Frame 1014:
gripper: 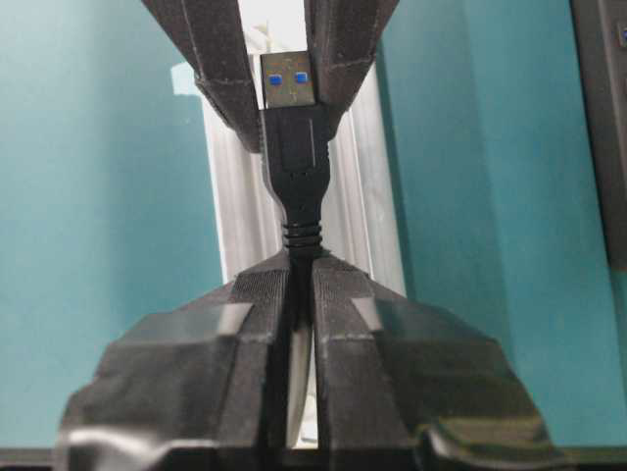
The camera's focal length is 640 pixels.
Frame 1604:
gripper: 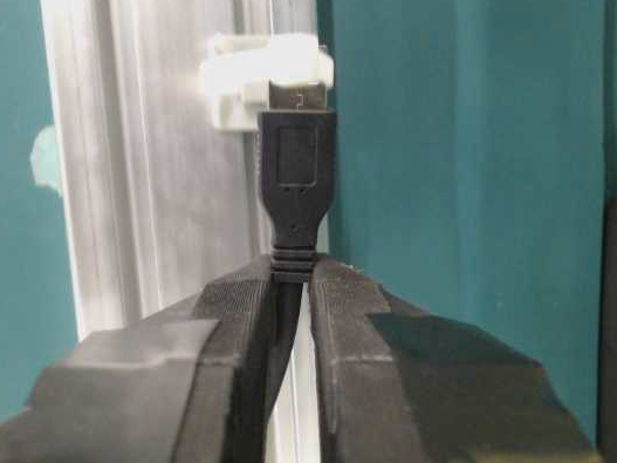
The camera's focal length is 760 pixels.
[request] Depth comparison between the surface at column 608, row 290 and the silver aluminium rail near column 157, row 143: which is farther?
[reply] the surface at column 608, row 290
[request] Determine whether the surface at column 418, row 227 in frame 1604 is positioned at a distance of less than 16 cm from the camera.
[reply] no
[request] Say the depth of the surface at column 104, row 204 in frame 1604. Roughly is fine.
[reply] 18 cm
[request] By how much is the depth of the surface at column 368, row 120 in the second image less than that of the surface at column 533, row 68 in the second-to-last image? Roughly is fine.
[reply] 4 cm
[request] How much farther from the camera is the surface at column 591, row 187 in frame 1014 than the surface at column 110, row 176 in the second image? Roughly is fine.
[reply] 7 cm
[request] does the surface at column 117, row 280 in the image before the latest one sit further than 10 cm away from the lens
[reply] yes
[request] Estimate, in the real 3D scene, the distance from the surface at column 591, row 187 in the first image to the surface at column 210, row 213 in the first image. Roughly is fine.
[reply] 15 cm
